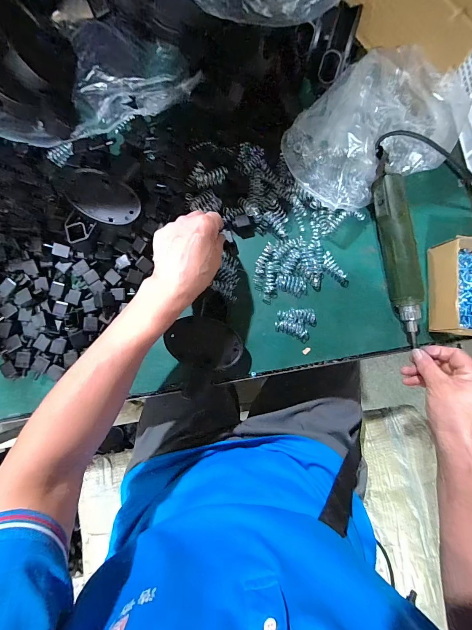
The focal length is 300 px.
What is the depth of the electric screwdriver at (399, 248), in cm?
41.3
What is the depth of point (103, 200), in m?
0.383
